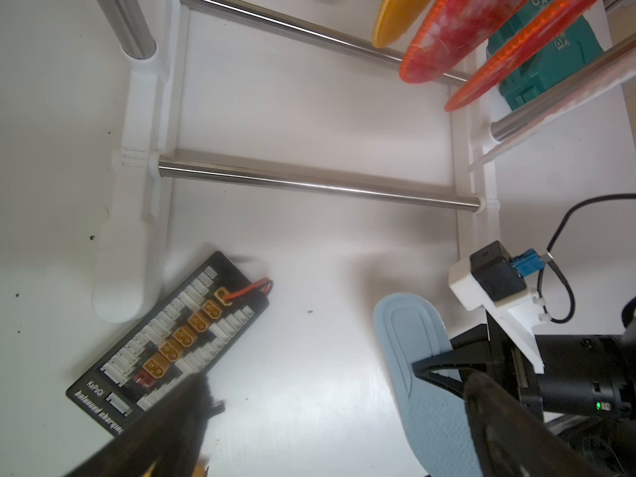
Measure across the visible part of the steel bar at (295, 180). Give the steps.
Actual size ≈ 33.6 cm
Edge pixels: (158, 165), (480, 201)
Size in pixels = √((480 − 158)² + (201 − 165)²) = 324 px
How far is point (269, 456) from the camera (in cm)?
24.8
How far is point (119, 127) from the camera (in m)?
0.242
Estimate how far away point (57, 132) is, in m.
0.226
